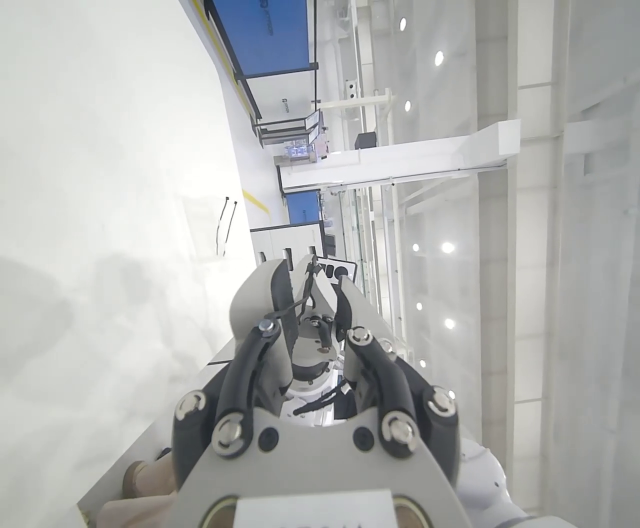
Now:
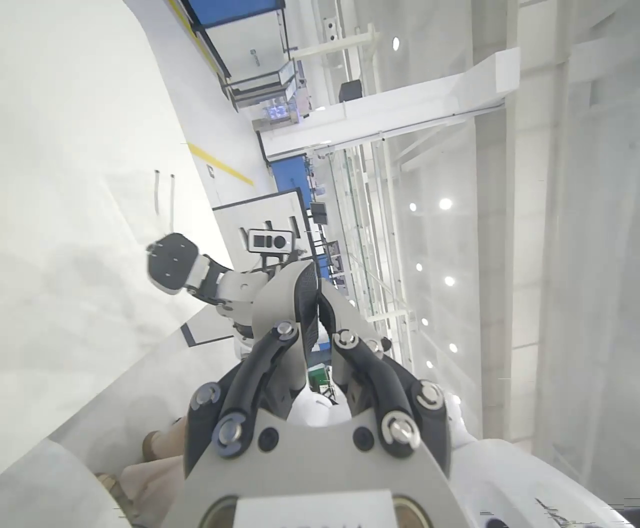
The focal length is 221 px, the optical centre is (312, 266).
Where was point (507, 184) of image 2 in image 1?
[508, 236]
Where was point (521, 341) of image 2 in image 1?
[524, 395]
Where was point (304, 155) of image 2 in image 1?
[317, 190]
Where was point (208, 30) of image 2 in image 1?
[248, 79]
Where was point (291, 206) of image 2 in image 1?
[312, 237]
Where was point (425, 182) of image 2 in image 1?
[429, 226]
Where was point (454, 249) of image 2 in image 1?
[456, 293]
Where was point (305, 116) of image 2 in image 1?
[322, 157]
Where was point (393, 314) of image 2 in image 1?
hidden
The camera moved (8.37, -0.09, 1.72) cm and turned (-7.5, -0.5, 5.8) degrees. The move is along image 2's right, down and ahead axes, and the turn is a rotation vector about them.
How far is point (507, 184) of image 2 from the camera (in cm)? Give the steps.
Same point in image 1: (508, 236)
Lens distortion: small
Without the rotation = (508, 236) rotated by (7.5, 0.5, -5.8) degrees = (512, 185)
Parallax in x = 512 − 507 = 5 px, too small to triangulate
Depth ≈ 263.3 cm
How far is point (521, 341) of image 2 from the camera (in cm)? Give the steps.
Same point in image 1: (524, 395)
Lens distortion: small
Without the rotation = (524, 395) rotated by (7.5, 0.5, -5.8) degrees = (525, 339)
Parallax in x = 525 − 521 = 4 px, too small to triangulate
Depth ≈ 306.7 cm
